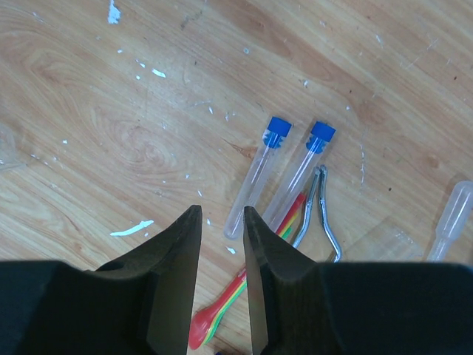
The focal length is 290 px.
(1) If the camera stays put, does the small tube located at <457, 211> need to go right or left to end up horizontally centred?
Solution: left
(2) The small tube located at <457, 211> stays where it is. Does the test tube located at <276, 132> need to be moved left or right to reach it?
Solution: right
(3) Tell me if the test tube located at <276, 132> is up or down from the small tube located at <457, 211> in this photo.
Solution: up
